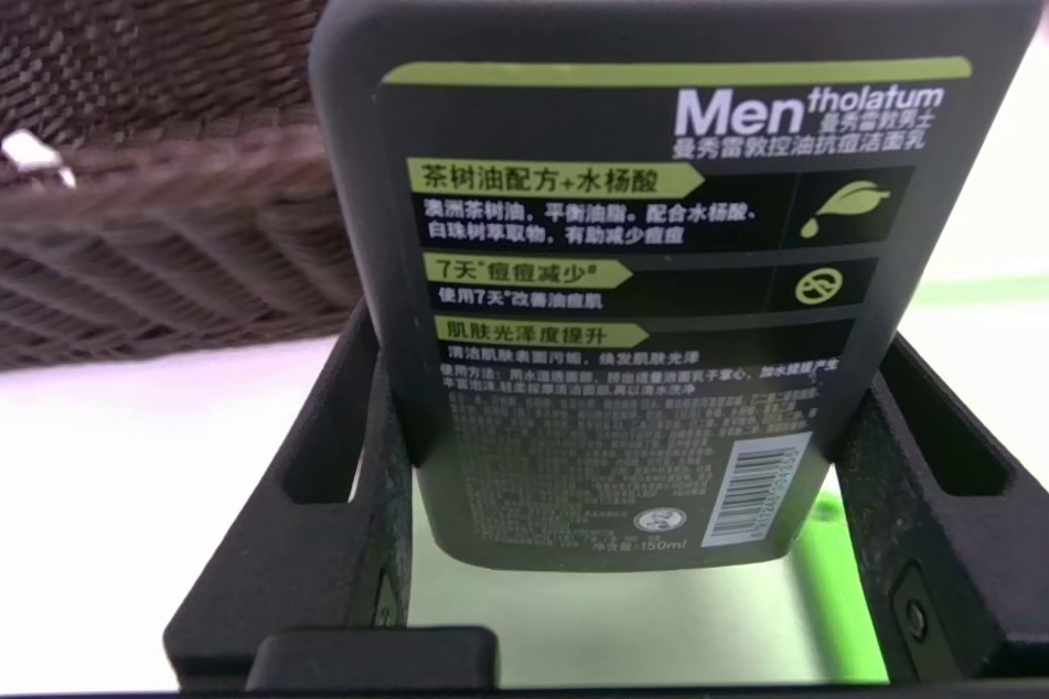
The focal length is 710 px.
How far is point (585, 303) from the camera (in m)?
0.079
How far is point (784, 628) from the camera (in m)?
0.170
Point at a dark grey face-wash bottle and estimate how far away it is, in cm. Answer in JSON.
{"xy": [662, 96], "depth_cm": 6.2}
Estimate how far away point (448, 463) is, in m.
0.104
